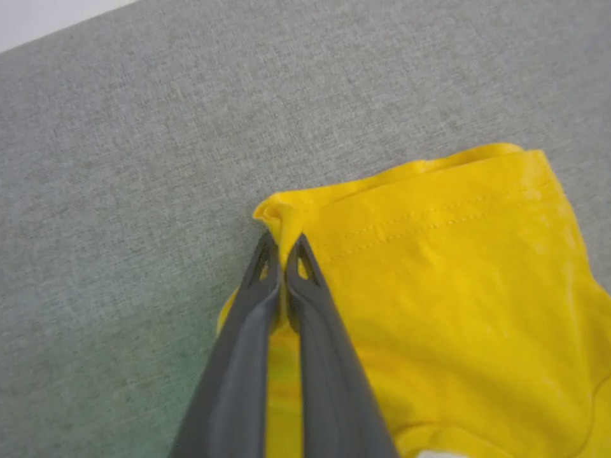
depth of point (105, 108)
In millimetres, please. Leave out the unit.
99
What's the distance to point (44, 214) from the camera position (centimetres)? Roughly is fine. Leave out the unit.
9
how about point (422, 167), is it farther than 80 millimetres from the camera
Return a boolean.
true
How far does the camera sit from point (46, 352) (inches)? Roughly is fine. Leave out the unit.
4
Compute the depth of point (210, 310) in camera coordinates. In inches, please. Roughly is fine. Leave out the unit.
4
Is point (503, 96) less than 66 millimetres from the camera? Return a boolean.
false
